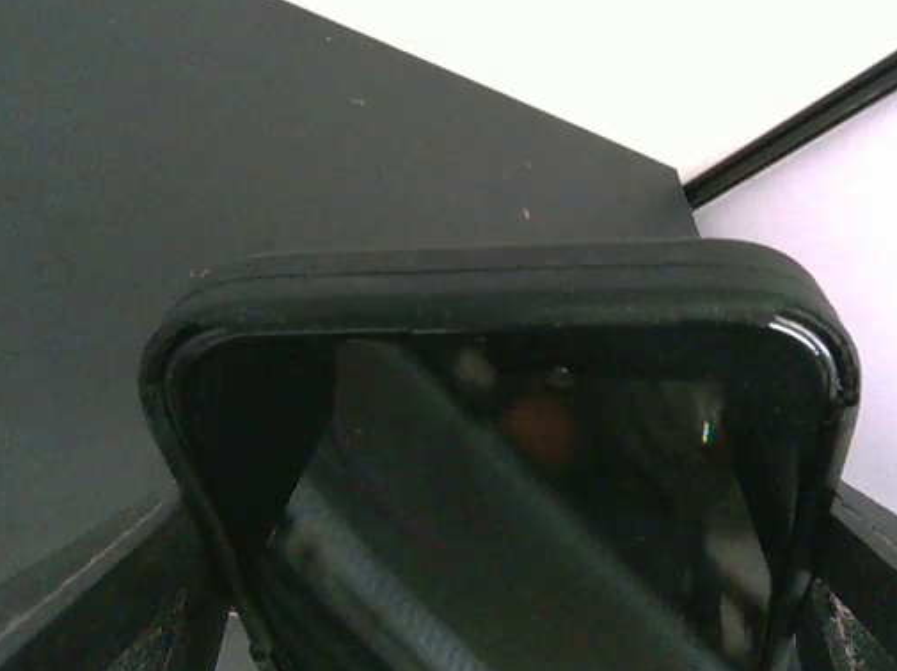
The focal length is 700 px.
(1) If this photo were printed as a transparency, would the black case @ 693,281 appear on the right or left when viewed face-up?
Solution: right
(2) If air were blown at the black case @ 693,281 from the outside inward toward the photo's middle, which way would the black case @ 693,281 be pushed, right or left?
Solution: left
